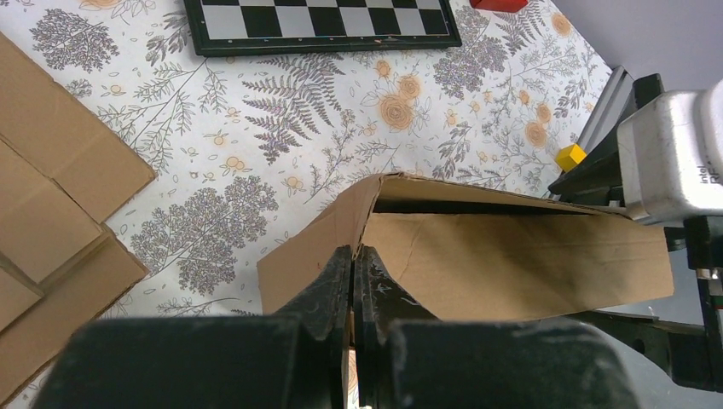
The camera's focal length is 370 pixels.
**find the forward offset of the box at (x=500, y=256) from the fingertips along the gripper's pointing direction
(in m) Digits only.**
0.023

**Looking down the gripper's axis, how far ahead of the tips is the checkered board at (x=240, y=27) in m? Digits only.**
0.285

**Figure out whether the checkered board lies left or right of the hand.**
left

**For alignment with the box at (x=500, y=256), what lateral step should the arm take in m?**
right: 0.075

